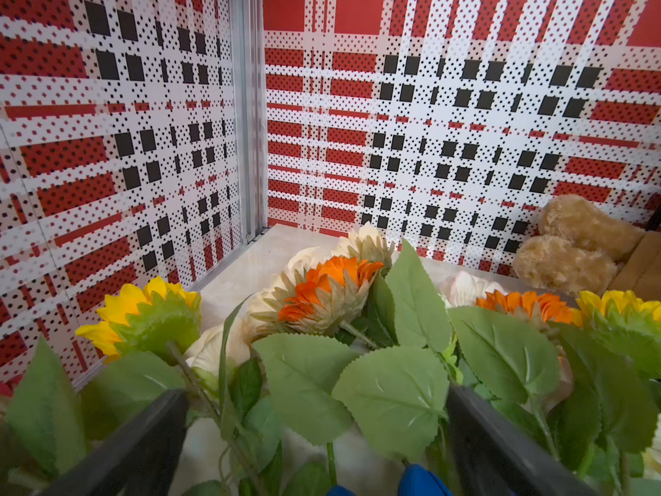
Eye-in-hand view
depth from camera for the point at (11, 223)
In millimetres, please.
206 mm.
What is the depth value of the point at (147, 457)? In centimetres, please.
7.5 cm.
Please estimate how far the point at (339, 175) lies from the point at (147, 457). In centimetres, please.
48.0 cm.
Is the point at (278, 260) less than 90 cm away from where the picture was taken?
Yes.
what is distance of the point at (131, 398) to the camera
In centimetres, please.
18.0 cm.
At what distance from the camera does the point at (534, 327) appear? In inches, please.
10.4 in.
